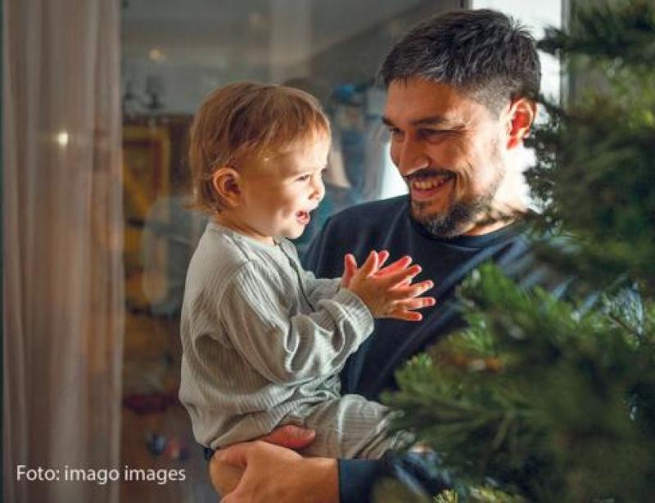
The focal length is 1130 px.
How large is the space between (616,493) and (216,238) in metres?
1.04

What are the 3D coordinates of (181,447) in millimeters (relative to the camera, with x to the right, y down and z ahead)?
(-374, 503, 2898)

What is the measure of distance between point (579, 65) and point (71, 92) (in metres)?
2.39

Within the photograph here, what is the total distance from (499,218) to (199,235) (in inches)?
91.3

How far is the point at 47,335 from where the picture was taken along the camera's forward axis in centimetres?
280

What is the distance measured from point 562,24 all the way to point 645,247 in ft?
0.37

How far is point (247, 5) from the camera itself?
2.83 m

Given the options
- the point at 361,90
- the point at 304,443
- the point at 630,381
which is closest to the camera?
the point at 630,381

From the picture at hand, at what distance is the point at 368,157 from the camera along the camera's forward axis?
9.03 feet

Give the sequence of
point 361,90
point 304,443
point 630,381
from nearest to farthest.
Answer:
point 630,381 → point 304,443 → point 361,90

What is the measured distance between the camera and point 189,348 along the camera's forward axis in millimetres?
1446

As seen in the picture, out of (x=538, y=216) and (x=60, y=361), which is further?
(x=60, y=361)

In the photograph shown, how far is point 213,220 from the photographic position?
151cm

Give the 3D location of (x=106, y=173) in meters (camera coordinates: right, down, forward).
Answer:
(-0.54, -0.19, 2.78)

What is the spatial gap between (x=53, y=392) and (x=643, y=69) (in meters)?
2.50

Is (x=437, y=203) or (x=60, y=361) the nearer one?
(x=437, y=203)

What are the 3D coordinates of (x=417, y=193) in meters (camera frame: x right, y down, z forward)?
(0.12, -0.08, 1.54)

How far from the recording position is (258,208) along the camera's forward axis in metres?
1.48

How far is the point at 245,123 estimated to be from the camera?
4.75 ft

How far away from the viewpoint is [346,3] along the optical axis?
9.31 feet

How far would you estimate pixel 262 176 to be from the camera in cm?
147

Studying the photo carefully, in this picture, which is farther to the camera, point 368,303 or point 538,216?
point 368,303

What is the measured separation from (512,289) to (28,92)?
245cm
